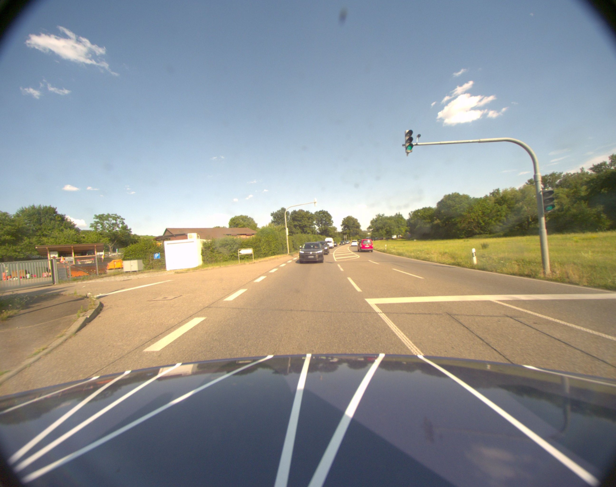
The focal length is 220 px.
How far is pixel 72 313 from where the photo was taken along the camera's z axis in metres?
5.95

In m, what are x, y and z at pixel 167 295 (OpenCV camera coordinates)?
(-5.39, 1.91, 8.25)

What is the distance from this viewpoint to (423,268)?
12.7 meters

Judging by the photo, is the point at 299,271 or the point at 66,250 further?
the point at 66,250

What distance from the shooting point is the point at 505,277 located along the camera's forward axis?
29.8 ft

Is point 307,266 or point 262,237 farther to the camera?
point 262,237

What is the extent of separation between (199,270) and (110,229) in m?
55.8

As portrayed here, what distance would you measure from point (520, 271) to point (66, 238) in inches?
2619

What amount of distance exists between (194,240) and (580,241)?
100 feet

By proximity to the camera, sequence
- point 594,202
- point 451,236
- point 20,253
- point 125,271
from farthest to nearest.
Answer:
point 451,236
point 594,202
point 20,253
point 125,271

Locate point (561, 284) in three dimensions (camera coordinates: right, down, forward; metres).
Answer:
(8.53, 1.32, 7.32)

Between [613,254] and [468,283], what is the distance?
7958 mm

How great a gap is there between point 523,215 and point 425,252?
51613 mm

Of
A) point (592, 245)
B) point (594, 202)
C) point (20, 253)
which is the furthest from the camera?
point (594, 202)

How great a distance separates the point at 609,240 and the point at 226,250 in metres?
29.0

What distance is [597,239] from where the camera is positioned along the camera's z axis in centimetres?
1476

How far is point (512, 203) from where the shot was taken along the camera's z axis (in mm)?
72827

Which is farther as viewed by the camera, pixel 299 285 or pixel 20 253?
pixel 20 253

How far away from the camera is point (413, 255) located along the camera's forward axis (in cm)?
2024

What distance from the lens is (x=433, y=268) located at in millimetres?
12515

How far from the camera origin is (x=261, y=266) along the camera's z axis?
1749 cm

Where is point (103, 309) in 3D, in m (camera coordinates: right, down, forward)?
(-6.49, 1.99, 6.83)

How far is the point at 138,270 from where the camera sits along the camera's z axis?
69.3 feet
